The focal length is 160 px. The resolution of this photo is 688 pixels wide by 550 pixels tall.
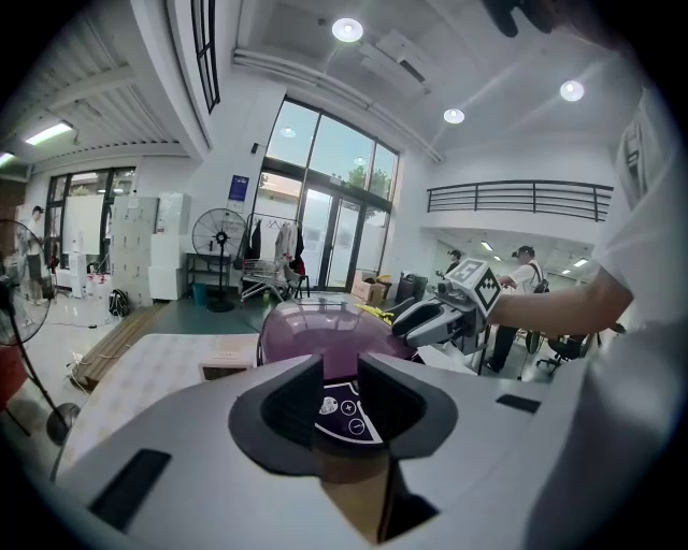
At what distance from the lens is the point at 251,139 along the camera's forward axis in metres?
2.31

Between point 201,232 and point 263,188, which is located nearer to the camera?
point 201,232

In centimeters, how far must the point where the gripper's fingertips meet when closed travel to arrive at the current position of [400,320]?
20.2

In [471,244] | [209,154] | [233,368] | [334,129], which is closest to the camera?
[233,368]

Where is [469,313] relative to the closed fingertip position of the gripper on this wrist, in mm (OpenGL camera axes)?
(193, -4, -101)

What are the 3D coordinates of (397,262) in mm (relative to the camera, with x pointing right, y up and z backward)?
(1720, 408, -4716)

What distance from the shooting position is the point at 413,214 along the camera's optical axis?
4.67 m

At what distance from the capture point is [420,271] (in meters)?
5.42

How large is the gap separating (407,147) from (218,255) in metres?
5.78

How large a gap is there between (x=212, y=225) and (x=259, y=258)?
105.5 centimetres

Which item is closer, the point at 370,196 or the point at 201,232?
the point at 201,232

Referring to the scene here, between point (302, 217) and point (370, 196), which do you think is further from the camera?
point (370, 196)

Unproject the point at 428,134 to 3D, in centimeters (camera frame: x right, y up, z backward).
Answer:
(269.9, 433.1, -365.6)

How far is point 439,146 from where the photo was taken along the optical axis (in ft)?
13.32

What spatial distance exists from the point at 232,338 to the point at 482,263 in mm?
724

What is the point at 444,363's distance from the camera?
563 mm

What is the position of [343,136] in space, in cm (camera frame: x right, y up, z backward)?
(9.1, 358.1, -341.4)

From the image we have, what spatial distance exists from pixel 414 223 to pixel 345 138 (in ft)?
10.56

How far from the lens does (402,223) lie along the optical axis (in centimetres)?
453.7

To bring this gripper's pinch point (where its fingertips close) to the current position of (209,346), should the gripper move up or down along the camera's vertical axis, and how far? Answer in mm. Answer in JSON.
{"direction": "down", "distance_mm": 176}

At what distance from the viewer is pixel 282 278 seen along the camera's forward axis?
2.84 meters

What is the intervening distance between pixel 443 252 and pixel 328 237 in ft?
15.39

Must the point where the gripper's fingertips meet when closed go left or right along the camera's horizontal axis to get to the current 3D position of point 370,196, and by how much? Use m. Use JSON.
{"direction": "right", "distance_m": 0.815}

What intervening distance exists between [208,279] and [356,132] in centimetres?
498.0

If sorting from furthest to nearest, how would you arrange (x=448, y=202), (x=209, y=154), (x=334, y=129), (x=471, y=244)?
(x=471, y=244)
(x=448, y=202)
(x=334, y=129)
(x=209, y=154)

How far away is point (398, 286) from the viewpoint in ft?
14.10

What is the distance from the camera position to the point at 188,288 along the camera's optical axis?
7.171 feet
